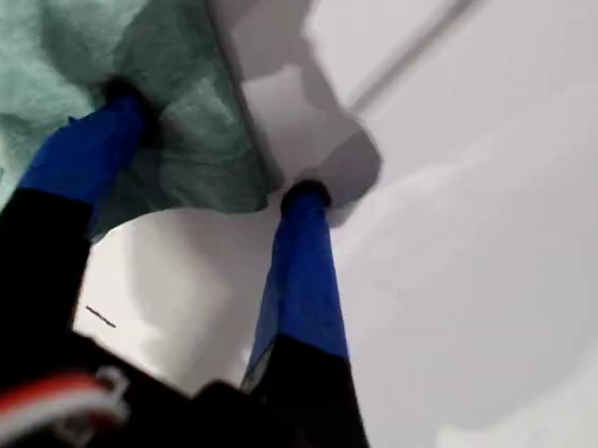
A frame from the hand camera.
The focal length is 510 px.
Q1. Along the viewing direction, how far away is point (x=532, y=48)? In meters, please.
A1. 0.133 m.

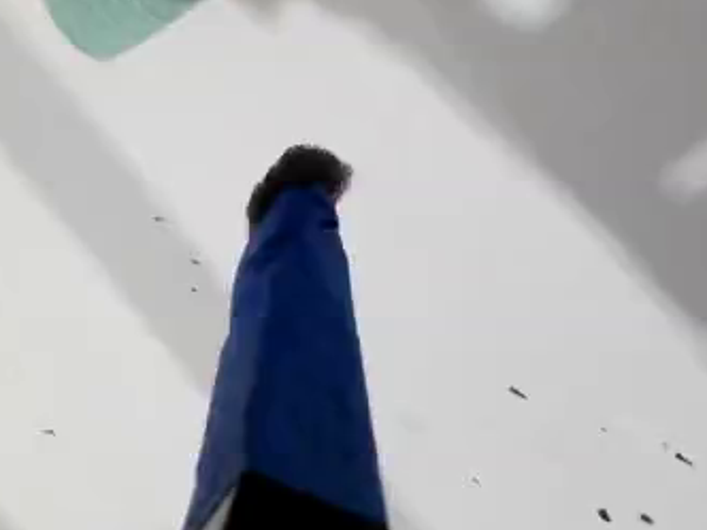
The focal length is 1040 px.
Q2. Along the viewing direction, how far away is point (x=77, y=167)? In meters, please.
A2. 0.233 m.

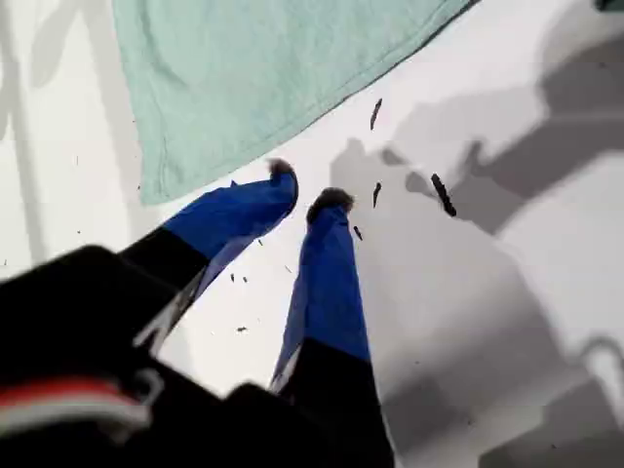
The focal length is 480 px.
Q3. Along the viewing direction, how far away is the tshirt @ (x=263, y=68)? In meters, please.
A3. 0.202 m.

